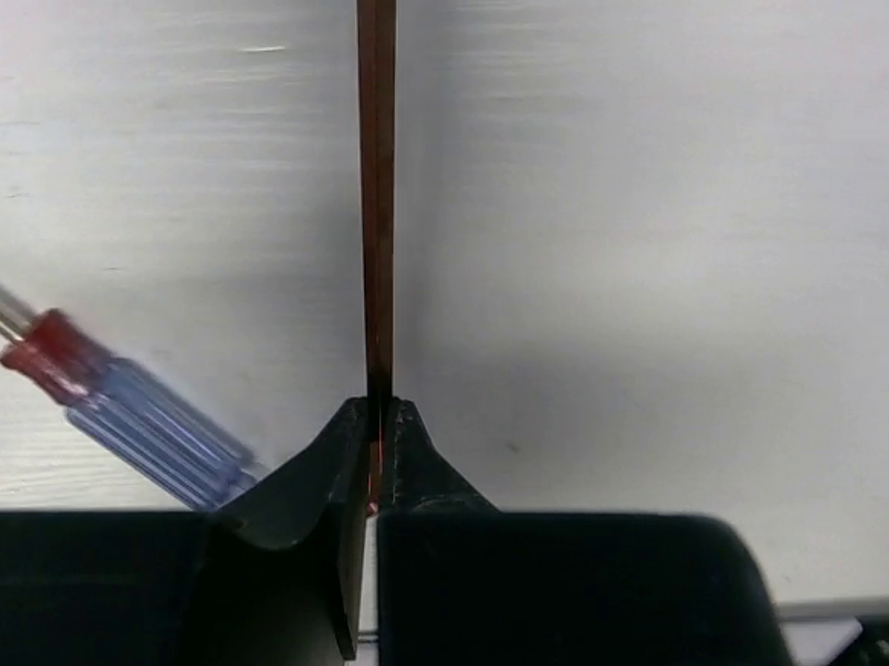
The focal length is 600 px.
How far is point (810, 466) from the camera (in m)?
0.188
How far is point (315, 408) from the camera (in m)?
0.162
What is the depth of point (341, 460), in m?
0.101
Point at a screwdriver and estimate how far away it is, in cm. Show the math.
Position in the image: (115, 401)
Edge pixels: (58, 403), (100, 344)
Span in the image = sqrt((100 - 58)^2 + (403 - 344)^2) = 72 px
Actual span: about 1.6 cm
Depth = focal length * actual span / span in the image = 600 * 1.6 / 72 = 13.3 cm
